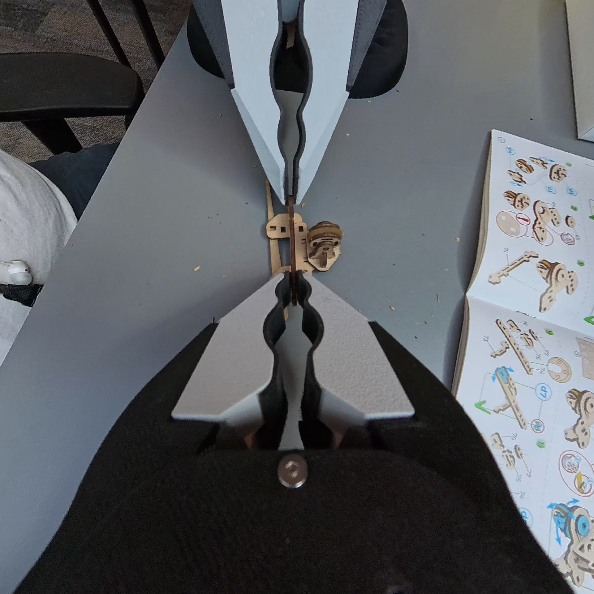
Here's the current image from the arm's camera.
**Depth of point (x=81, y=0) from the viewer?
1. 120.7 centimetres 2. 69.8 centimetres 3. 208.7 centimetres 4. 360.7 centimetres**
1

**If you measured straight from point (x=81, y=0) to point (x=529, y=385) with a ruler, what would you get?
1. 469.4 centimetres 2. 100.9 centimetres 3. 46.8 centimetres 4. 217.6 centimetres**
4

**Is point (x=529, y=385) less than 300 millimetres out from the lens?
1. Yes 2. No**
1

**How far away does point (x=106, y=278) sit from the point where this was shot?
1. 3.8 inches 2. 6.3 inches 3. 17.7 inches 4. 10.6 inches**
2

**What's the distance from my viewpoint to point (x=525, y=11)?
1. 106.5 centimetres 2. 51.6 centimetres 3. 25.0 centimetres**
3

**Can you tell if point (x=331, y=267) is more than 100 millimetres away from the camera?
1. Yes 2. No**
1

